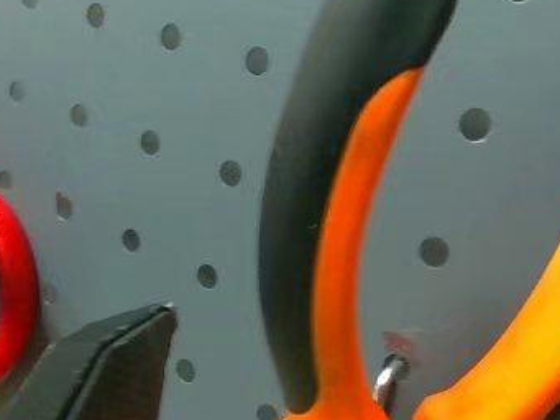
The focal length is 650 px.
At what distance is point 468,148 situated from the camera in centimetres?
11.4

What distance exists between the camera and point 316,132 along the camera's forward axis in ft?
0.225

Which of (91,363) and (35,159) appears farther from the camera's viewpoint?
(35,159)

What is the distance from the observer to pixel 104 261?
164mm

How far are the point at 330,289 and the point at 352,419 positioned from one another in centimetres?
2.6

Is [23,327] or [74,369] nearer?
[74,369]

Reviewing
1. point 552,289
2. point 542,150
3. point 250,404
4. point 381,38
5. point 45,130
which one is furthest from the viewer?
point 45,130

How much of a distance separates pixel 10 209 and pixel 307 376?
12.9 cm

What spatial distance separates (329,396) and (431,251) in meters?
0.041

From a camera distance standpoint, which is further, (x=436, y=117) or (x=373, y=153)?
(x=436, y=117)

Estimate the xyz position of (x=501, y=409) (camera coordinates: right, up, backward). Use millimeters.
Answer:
(32, -29, -89)

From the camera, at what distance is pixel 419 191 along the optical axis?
0.388 feet

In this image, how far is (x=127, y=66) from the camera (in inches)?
6.26

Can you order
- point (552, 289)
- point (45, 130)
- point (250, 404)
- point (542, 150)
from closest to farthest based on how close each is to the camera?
point (552, 289) → point (542, 150) → point (250, 404) → point (45, 130)

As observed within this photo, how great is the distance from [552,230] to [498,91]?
26mm

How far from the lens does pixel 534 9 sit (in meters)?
0.108

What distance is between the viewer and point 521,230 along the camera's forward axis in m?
0.109

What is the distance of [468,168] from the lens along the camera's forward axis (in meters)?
0.114

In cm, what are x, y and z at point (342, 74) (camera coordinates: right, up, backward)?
(0.6, 1.4, -6.6)

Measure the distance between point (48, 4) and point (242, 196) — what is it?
76mm

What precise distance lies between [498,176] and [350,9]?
5.7 cm

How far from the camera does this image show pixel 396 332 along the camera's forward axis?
122mm

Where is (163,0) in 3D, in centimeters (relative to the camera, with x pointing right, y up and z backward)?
(-2.6, 4.7, -15.2)
